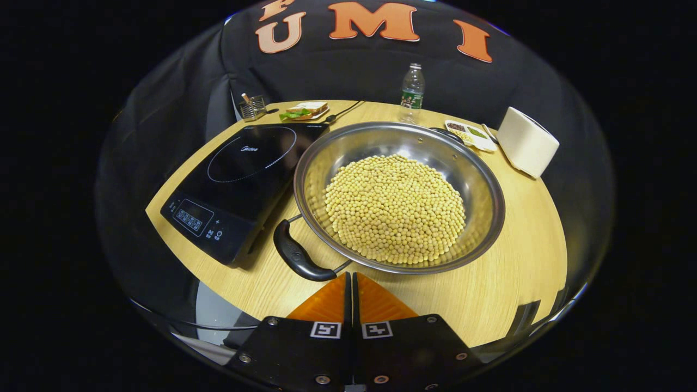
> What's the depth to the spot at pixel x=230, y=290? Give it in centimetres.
approximately 16.3 cm
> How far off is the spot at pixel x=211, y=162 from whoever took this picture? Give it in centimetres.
approximately 28.0 cm
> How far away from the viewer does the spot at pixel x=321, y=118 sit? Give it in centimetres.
approximately 48.9 cm
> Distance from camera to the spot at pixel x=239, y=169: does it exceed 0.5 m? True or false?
false
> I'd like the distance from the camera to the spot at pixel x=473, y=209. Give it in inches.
approximately 8.2 in
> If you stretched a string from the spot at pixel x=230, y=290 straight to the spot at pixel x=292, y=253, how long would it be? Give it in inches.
approximately 5.2 in
